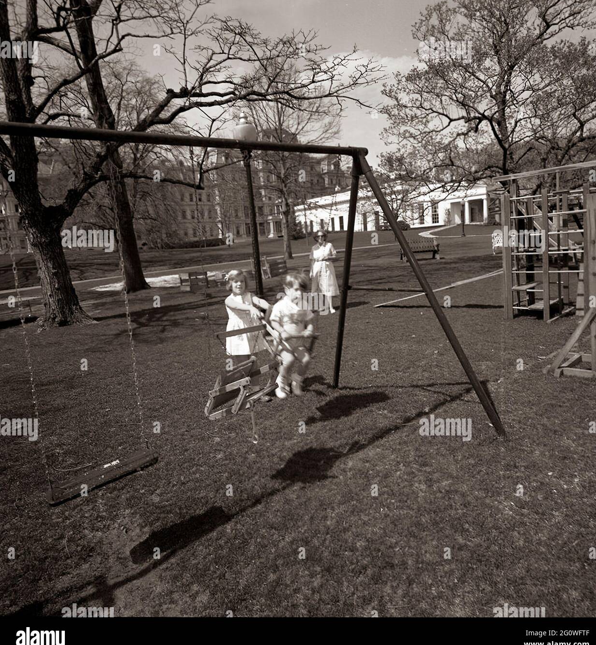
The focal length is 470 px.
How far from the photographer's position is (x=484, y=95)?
1593cm

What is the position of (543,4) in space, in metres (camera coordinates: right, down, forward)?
(8.11, -10.51, 15.63)

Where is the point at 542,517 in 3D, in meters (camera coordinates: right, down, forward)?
(1.94, 1.55, 3.74)

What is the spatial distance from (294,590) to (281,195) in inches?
1161

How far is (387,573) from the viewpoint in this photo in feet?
10.7

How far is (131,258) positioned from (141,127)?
290 inches

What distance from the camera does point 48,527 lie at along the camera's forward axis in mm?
4182

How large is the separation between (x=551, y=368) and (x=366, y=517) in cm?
452

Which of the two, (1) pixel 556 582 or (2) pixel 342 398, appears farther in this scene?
(2) pixel 342 398

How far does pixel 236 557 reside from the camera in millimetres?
3534

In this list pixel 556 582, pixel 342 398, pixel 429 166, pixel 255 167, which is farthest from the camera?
pixel 255 167

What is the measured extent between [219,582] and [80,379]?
6638 millimetres

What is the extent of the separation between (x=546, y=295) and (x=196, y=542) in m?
9.73

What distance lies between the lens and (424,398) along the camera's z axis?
21.2 ft

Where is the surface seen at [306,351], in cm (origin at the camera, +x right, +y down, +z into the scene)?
(10, 33, 547)

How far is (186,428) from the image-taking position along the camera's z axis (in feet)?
20.1

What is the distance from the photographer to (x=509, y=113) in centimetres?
1620

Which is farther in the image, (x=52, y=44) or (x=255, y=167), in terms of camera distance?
(x=255, y=167)

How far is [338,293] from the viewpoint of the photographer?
49.8 feet

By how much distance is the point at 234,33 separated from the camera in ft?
43.3

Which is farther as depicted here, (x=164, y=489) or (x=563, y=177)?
(x=563, y=177)

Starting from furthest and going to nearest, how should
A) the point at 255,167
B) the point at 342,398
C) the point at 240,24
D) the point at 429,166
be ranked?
the point at 255,167
the point at 429,166
the point at 240,24
the point at 342,398

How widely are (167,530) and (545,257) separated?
32.3 feet
